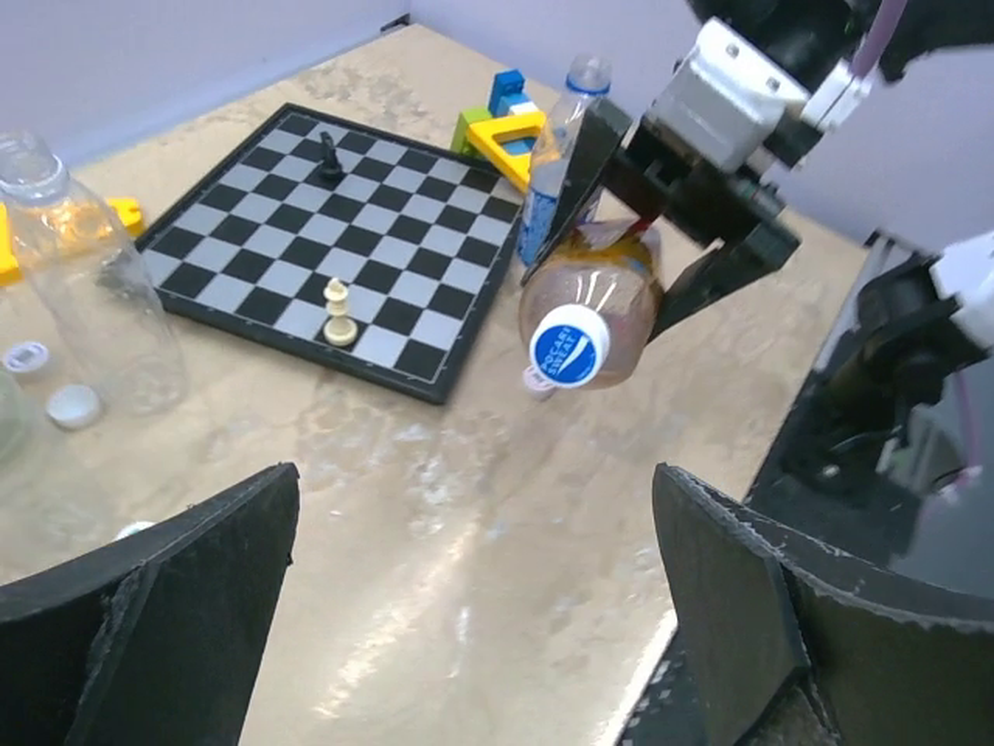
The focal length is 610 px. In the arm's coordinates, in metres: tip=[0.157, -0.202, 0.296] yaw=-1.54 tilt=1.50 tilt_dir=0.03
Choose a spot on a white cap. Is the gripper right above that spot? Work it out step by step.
White cap: at (73, 407)
Going straight down, the gripper lands at: (428, 697)
Error right in the picture ≈ -0.272 m
Error up in the picture ≈ 0.178 m
Picture right, in the arm's axes = (cos(yaw), sin(yaw)) = (cos(-1.54), sin(-1.54)) = (0.031, -1.000)
Picture up, in the arm's axes = (-sin(yaw), cos(yaw)) = (1.000, 0.031)
Move = error right × picture right + error up × picture up = -0.272 × (0.031, -1.000) + 0.178 × (1.000, 0.031) = (0.170, 0.278) m
New position = tip + move = (0.157, -0.202) + (0.170, 0.278) = (0.327, 0.076) m
Length of the move = √(0.170² + 0.278²) = 0.326 m
Lined up (within 0.02 m)? 0.326 ≥ 0.02, so no
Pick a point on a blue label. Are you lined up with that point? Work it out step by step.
Blue label: at (564, 350)
Going straight down, the gripper lands at: (428, 697)
Error right in the picture ≈ 0.038 m
Error up in the picture ≈ 0.083 m
Picture right, in the arm's axes = (cos(yaw), sin(yaw)) = (cos(-1.54), sin(-1.54)) = (0.031, -1.000)
Picture up, in the arm's axes = (-sin(yaw), cos(yaw)) = (1.000, 0.031)
Move = error right × picture right + error up × picture up = 0.038 × (0.031, -1.000) + 0.083 × (1.000, 0.031) = (0.084, -0.035) m
New position = tip + move = (0.157, -0.202) + (0.084, -0.035) = (0.241, -0.237) m
Length of the move = √(0.084² + (-0.035)²) = 0.091 m
Lined up (within 0.02 m)? 0.091 ≥ 0.02, so no
